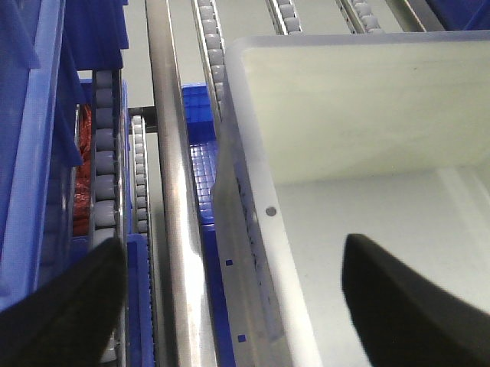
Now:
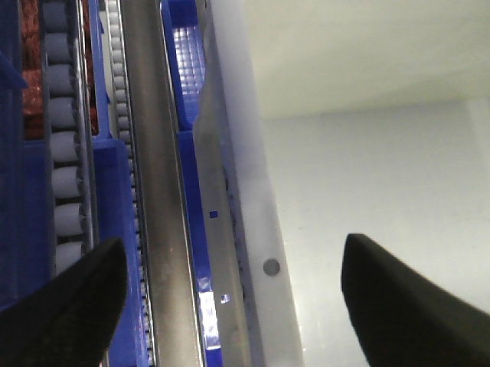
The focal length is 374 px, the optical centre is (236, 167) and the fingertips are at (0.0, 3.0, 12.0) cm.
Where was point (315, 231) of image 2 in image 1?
[319, 278]
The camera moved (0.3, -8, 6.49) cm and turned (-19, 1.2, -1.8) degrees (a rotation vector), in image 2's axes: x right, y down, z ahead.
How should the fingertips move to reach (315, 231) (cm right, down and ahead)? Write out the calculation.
Match in image 1: (319, 278)
Lens distortion: small
Without the rotation = (319, 278) rotated by (19, -1.2, 1.8) degrees = (306, 153)
Shift in y = 153 − 231 = -78 px
Pixels from centre = 153 − 167 = -14 px
Depth = (focal length × move down − pixels from centre × move ahead) / shift = (374 × (-8) − (-14) × 6.49) / (-78) = (-2992 − (-90.86)) / (-78) = -2901.14 / (-78) = 37.2 cm
Right of the camera = (x − centre x) × depth / focal length = (315 − 236) × 37.2 / 374 = 7.9 cm
Down from the camera = (y − centre y) × depth / focal length = (231 − 167) × 37.2 / 374 = 6.4 cm
Offset = (right, down, depth) − fingertips = (7.9, 6.4, 37.2) − (0.0, 3.0, 12.0) = (7.9, 3.4, 25.2) cm
Is that point where the fingertips would close? no
